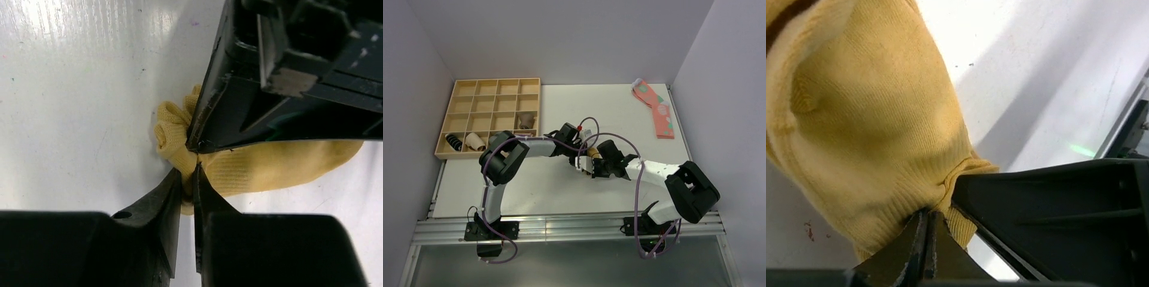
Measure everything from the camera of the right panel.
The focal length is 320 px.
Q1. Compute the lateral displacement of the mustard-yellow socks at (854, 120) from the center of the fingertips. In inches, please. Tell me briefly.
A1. That's 0.9 in left.

